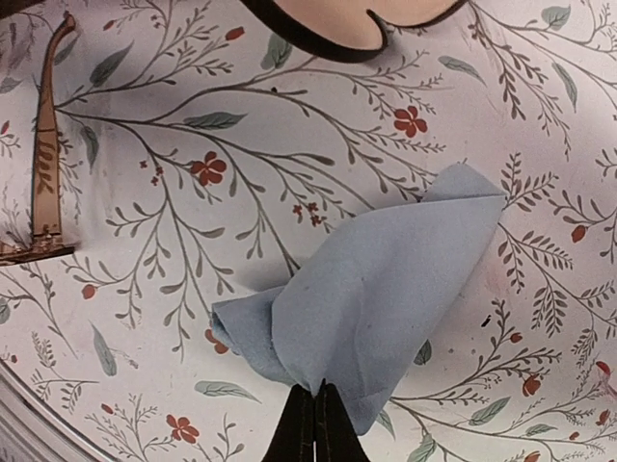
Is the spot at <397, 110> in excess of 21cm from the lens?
No.
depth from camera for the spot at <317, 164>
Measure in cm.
It's 13.2cm away.
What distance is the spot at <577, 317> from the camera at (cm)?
About 12.5cm.
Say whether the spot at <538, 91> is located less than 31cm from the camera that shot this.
Yes.
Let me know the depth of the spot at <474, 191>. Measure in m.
It's about 0.127m away.
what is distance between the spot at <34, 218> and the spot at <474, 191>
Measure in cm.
Estimated: 19.1cm.
